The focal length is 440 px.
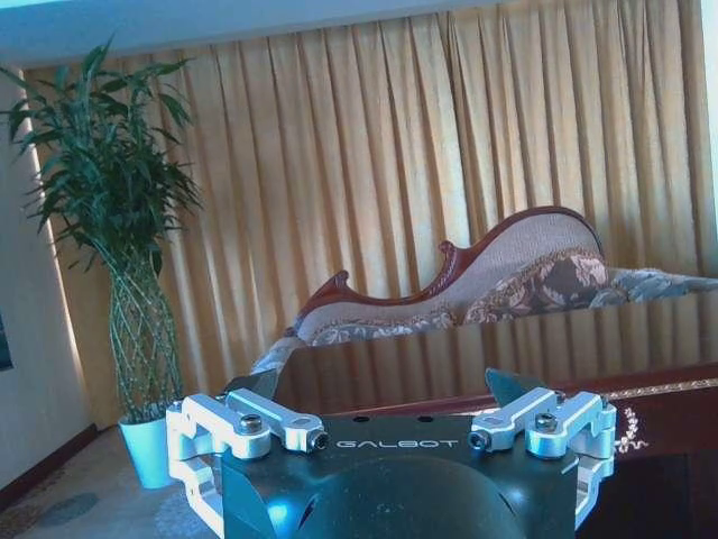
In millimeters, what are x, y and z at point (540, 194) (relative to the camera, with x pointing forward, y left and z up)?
(2851, -1160, 516)

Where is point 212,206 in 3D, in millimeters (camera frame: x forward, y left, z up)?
(2809, 946, 436)

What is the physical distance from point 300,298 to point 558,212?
160.8 centimetres

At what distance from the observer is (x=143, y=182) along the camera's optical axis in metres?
2.078

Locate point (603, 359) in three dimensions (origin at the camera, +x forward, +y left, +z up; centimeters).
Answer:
(77.4, -42.7, -15.1)

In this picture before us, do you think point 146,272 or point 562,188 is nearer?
point 146,272

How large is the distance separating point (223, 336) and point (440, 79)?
2143mm

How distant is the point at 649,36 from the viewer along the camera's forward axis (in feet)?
9.080

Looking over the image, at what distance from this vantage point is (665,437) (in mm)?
721

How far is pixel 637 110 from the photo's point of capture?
110.39 inches

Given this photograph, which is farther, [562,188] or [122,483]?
[562,188]

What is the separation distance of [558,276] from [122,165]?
207.6cm

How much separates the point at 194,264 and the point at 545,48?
2618mm

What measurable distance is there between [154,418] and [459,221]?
2.046 meters

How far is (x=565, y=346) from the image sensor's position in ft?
2.856

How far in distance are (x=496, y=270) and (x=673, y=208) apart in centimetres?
154.0

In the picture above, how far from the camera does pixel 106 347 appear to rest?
9.254ft

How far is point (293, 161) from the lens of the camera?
9.149ft

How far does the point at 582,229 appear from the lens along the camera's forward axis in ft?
7.447

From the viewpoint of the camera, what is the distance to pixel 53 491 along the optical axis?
2259 millimetres

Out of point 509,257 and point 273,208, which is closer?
point 509,257
